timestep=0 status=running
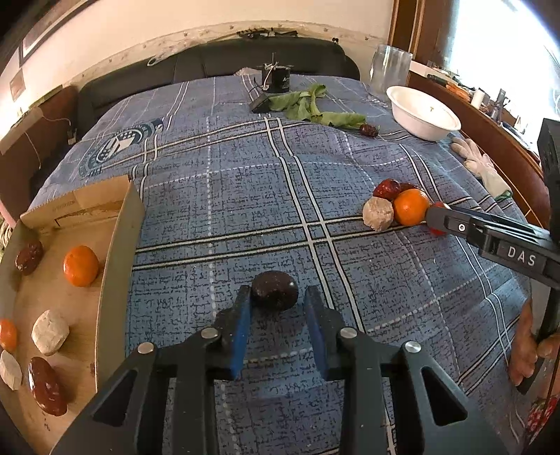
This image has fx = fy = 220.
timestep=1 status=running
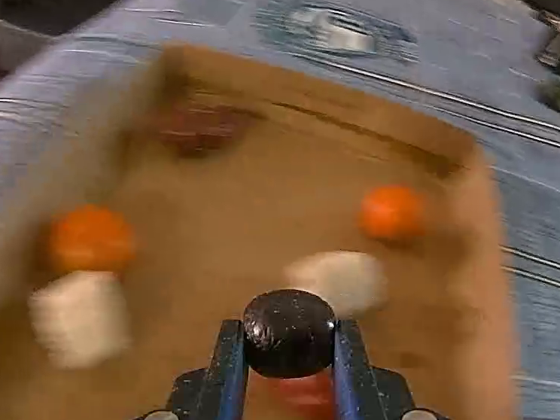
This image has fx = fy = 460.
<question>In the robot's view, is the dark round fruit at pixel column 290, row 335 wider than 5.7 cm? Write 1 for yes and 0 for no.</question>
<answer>0</answer>
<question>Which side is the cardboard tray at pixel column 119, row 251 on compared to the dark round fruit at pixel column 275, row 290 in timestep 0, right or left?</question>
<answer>left</answer>
